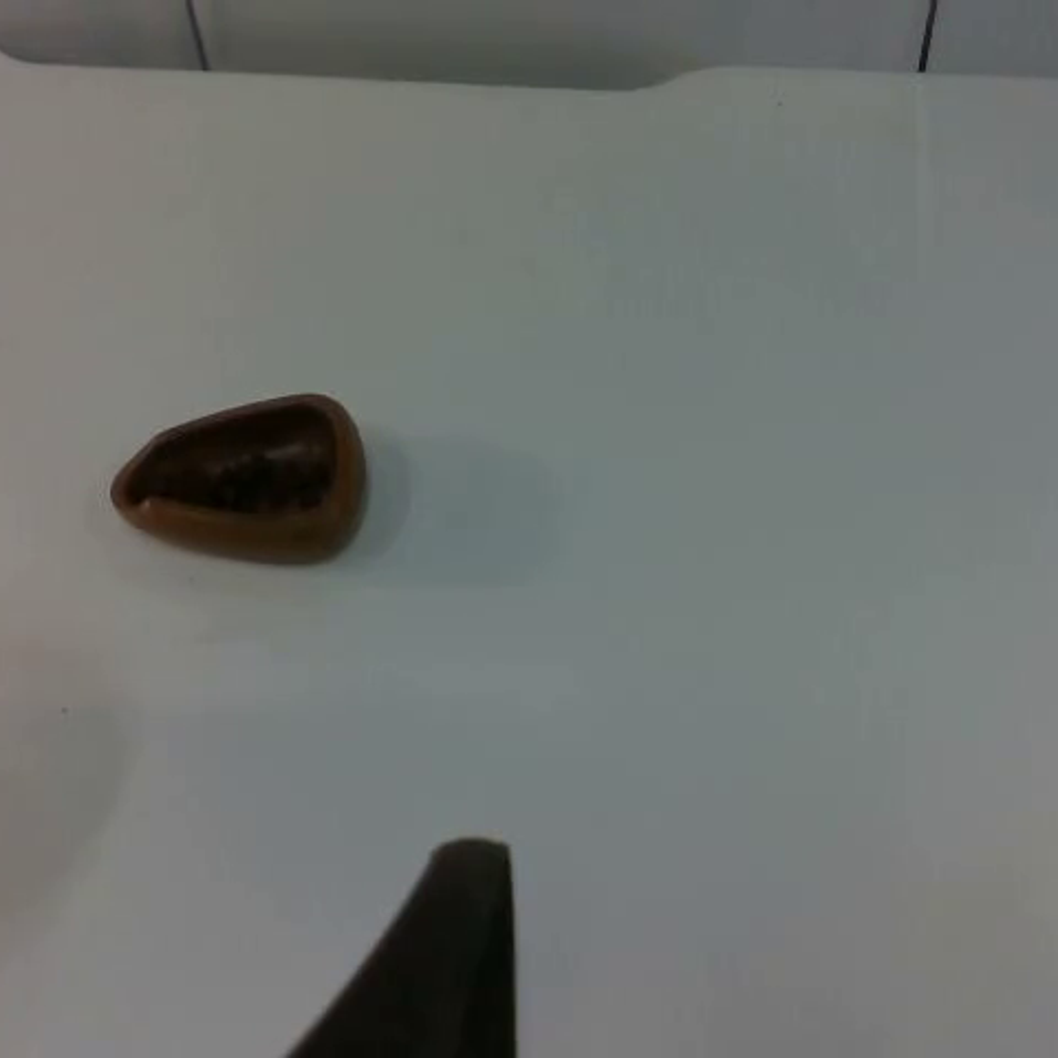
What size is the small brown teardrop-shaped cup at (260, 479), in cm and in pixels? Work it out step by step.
Real size ≈ 9.3 cm
Endpoints: (115, 479), (364, 479)
Apparent size = 364 - 115 = 249 px
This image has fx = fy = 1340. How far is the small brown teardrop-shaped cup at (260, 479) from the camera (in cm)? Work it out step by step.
Depth = focal length · real size / apparent size = 1340 · 9.3 / 249 = 50.0 cm
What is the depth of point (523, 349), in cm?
58.3
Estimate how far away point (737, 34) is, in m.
0.713
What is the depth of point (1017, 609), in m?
0.483
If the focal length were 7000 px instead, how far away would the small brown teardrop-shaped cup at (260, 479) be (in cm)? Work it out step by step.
Depth = focal length · real size / apparent size = 7000 · 9.3 / 249 = 261.4 cm
